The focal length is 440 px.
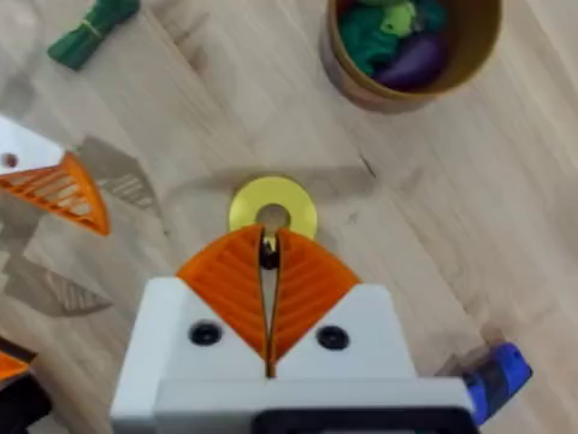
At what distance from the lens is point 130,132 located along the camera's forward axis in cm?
42.2

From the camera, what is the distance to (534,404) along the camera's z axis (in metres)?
0.527

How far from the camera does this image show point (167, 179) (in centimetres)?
43.4

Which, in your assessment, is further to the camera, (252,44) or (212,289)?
(252,44)

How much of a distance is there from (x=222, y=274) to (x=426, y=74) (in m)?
0.336

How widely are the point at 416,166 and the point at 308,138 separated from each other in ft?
0.385

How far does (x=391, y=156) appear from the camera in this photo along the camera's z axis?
0.466m

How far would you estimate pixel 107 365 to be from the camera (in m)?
0.448

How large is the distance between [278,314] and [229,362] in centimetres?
2.9

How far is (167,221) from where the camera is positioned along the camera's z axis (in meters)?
0.439

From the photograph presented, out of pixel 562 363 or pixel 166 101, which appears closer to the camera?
pixel 166 101

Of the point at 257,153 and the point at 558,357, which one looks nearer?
the point at 257,153

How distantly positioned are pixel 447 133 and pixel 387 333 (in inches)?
14.89

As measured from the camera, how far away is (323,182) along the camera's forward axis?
1.503 ft

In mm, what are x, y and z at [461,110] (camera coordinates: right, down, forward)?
(178, -111, 470)

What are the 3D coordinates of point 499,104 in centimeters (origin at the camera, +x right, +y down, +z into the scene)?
(21.8, -11.8, 47.6)

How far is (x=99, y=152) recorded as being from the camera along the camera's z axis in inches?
16.54

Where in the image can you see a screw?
[269,251]
